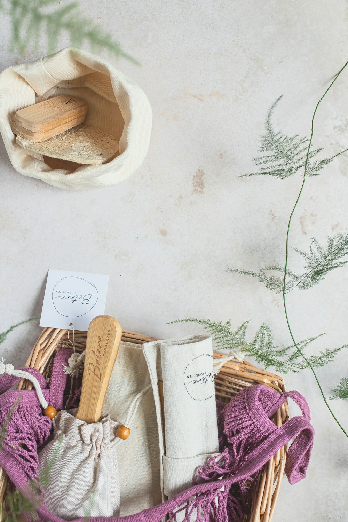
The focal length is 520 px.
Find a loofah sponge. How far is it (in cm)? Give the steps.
Location: (76, 145)
Edges: (15, 141), (118, 146)
Span in the image = sqrt((118 - 15)**2 + (146 - 141)**2) = 103 px
Real span ~ 13.2 cm
Depth = focal length * real span / span in the image = 520 * 13.2 / 103 = 66.6 cm
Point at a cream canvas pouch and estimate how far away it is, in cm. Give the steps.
Location: (142, 429)
Edges: (128, 343), (141, 509)
Span in the image = sqrt((141 - 128)**2 + (509 - 343)**2) = 167 px
Real span ~ 22.1 cm
Depth = focal length * real span / span in the image = 520 * 22.1 / 167 = 68.8 cm
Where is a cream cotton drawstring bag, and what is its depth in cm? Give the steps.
Location: (81, 467)
Edges: (76, 409), (84, 516)
Span in the image = sqrt((84 - 76)**2 + (516 - 409)**2) = 107 px
Real span ~ 13.3 cm
Depth = focal length * real span / span in the image = 520 * 13.3 / 107 = 64.6 cm
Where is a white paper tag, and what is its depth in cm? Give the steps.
Location: (73, 299)
Edges: (40, 319), (108, 281)
Span in the image = sqrt((108 - 40)**2 + (319 - 281)**2) = 78 px
Real span ~ 11.3 cm
Depth = focal length * real span / span in the image = 520 * 11.3 / 78 = 75.3 cm
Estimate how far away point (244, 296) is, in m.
0.775
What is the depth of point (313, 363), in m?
0.766
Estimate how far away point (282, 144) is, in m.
0.737
